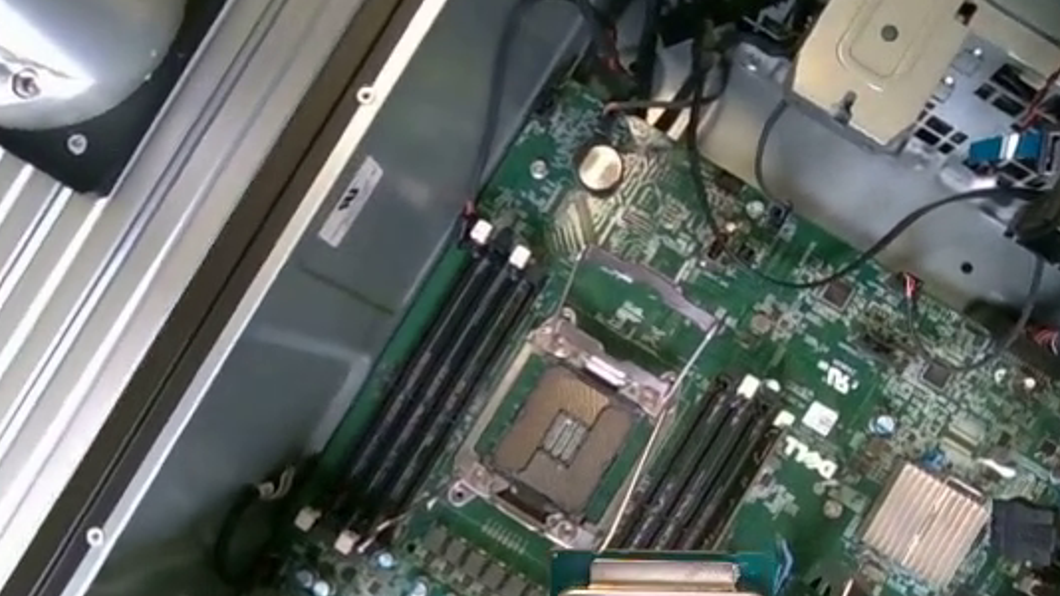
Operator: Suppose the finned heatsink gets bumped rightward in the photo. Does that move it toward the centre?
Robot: No
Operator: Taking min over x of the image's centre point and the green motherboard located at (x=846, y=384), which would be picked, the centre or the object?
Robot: The centre
